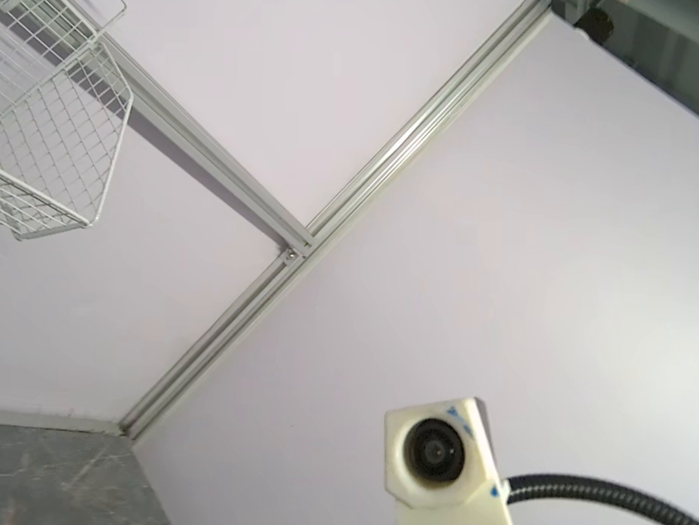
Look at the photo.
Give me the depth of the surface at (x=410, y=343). About 74 centimeters.
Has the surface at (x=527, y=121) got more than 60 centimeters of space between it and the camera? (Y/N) Y
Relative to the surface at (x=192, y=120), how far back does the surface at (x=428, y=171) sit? The gap is 27 centimeters.
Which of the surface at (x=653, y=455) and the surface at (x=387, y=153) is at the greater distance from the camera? The surface at (x=387, y=153) is further.
